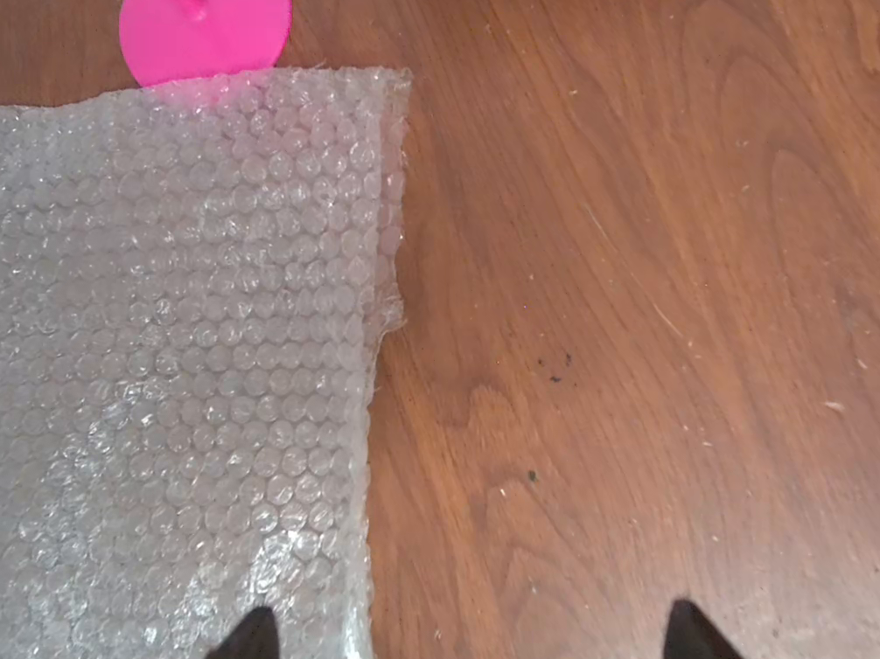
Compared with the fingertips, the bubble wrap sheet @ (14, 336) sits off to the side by 18 cm left.
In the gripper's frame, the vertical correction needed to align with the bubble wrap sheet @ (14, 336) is 3 cm down.
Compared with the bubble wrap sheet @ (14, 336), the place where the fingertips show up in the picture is lower.
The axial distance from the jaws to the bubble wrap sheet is 14 cm.
